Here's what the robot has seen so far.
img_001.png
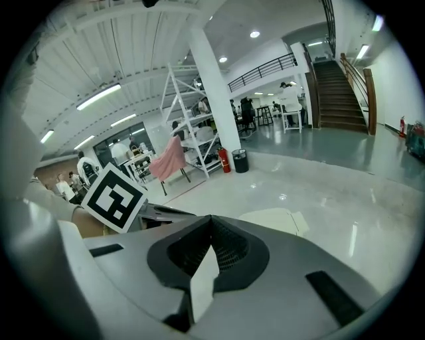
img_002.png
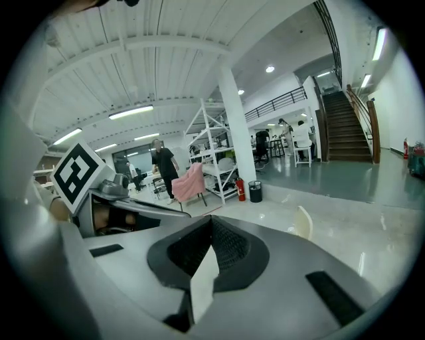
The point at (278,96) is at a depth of 507cm.
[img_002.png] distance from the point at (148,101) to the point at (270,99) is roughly 742cm
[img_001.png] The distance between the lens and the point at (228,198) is 115cm.
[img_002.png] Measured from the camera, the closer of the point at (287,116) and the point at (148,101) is the point at (148,101).
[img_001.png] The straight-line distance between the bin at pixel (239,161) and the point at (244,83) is 749cm.
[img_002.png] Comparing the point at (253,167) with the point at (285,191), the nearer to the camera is the point at (285,191).
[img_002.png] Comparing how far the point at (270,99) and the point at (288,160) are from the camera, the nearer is the point at (288,160).
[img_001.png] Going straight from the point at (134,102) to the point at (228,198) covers 463cm.
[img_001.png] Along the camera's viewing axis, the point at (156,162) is 147cm out.
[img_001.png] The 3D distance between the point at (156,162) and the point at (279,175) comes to 180cm.
